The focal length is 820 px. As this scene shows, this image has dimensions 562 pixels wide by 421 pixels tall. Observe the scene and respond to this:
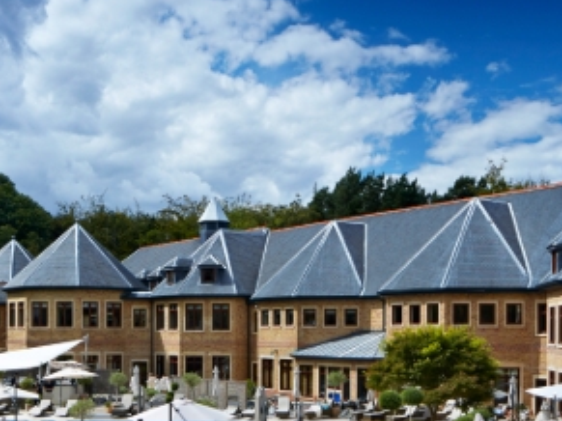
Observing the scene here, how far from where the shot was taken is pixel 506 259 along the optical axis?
3705 centimetres

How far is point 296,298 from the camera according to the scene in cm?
4240

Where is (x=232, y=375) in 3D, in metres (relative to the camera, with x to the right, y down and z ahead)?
(-2.64, 9.03, 44.42)

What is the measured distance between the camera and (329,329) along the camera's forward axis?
42.2 metres

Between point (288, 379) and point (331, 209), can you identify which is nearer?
point (288, 379)

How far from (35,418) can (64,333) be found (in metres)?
12.2

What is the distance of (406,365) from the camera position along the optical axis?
29.1 meters

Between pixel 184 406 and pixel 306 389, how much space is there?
2460cm

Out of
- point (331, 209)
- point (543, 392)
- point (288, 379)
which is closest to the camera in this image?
point (543, 392)

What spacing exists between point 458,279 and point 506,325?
112 inches

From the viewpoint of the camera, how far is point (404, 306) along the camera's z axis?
125 ft

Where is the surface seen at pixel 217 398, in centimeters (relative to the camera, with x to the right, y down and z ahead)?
(-277, 818, 3520)

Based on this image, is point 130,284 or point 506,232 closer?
point 506,232

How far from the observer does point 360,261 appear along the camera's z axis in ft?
146

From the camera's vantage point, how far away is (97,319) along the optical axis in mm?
46473

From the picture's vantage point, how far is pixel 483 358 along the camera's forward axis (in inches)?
1150

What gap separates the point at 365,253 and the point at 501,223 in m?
8.15

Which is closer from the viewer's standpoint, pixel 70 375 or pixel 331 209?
pixel 70 375

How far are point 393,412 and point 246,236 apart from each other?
20.2m

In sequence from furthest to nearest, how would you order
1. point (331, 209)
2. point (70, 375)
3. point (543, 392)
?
point (331, 209) → point (70, 375) → point (543, 392)

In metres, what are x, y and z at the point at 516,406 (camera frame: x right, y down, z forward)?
(8.90, 7.43, 31.06)

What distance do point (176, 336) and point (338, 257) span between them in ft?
33.1

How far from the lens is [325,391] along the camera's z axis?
39464 mm
